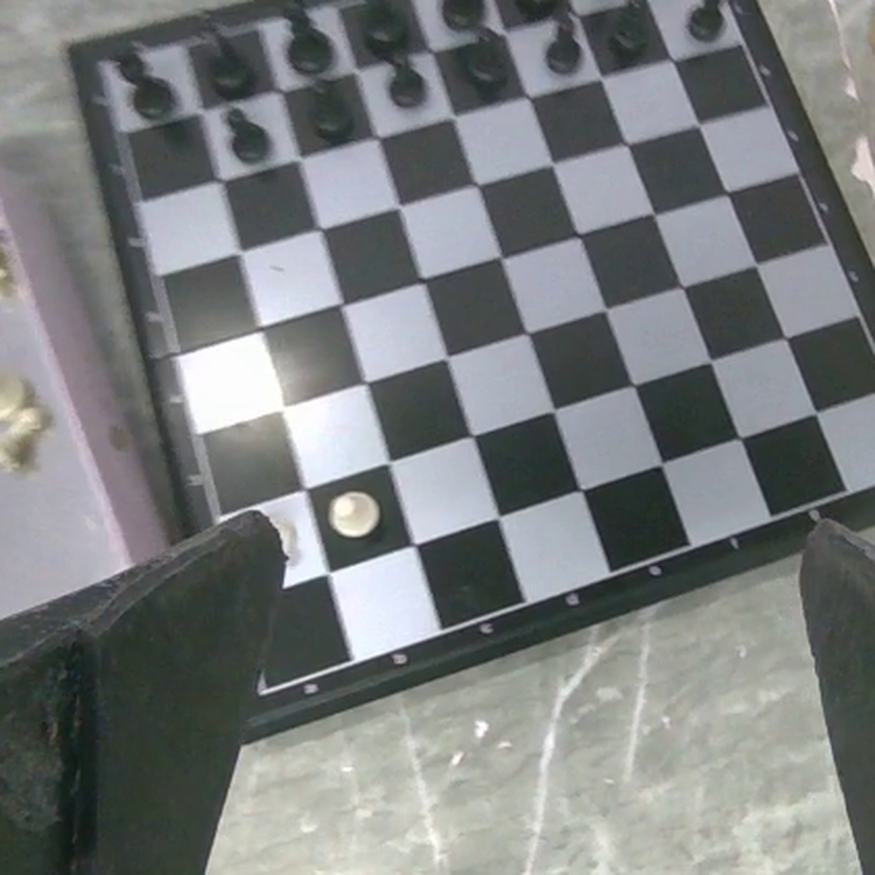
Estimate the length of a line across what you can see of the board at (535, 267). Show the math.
Actual size ≈ 27.8 cm
Edges: (154, 395), (828, 170)
Apparent size = √((828 - 154)² + (395 - 170)²) = 711 px
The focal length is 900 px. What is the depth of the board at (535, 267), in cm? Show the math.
Distance = focal length · actual size / apparent size = 900 · 27.8 / 711 = 35.2 cm
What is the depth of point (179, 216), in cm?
34.5
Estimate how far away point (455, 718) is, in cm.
32.5
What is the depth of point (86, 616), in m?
0.097
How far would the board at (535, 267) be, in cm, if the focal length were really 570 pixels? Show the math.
Distance = focal length · actual size / apparent size = 570 · 27.8 / 711 = 22.3 cm
